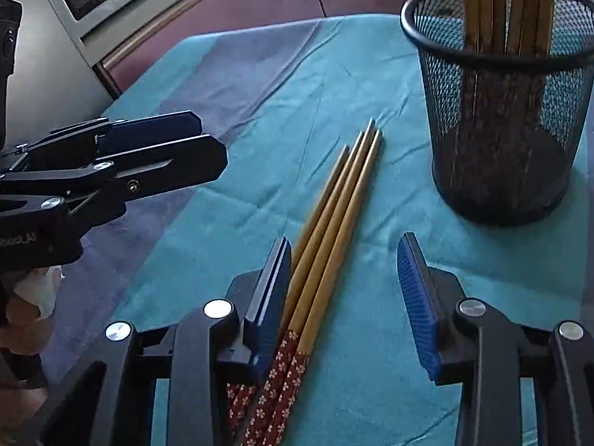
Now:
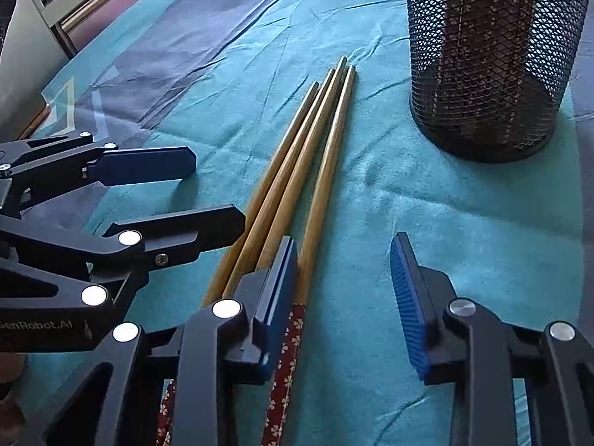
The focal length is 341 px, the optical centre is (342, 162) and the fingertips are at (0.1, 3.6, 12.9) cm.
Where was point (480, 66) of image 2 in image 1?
[492, 142]
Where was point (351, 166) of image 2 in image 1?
[376, 231]
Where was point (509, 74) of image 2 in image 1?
[520, 146]
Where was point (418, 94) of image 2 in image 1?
[437, 161]
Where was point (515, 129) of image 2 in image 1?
[525, 194]
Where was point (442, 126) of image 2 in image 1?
[458, 193]
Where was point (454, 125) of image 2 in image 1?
[469, 193]
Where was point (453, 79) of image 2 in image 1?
[468, 153]
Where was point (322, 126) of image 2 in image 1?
[350, 190]
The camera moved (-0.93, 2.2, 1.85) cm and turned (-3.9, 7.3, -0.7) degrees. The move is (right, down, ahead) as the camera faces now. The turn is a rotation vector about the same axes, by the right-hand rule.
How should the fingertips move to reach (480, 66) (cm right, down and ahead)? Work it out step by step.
In image 1: (492, 142)
Lens distortion: too large to triangulate
Depth ≈ 11.5 cm
Right of the camera ≈ 5.1 cm
Down from the camera ≈ -3.5 cm
From the fingertips = (right, down, depth) - fingertips = (5.1, -3.5, 11.5) - (0.1, 3.6, 12.9) = (5.0, -7.1, -1.4) cm
If I closed now, would that point be between the fingertips? no
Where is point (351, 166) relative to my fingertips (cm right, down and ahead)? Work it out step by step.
In image 1: (376, 231)
Lens distortion: small
With the camera's turn undone = (376, 231) rotated by (3.9, -7.3, 0.7) degrees = (332, 207)
Disparity in y = 207 - 166 = 41 px
Pixels from centre = 207 - 162 = 45 px
Depth = (focal length × move down - pixels from centre × move ahead) / disparity = (341 × 2.2 - 45 × 1.85) / 41 = (750.2 - 83.25) / 41 = 666.95 / 41 = 16.3 cm
Right of the camera = (x - centre x) × depth / focal length = (351 - 342) × 16.3 / 341 = 0.4 cm
Down from the camera = (y - centre y) × depth / focal length = (166 - 162) × 16.3 / 341 = 0.2 cm
From the fingertips = (right, down, depth) - fingertips = (0.4, 0.2, 16.3) - (0.1, 3.6, 12.9) = (0.3, -3.4, 3.4) cm
If I closed now, would that point be between the fingertips? no
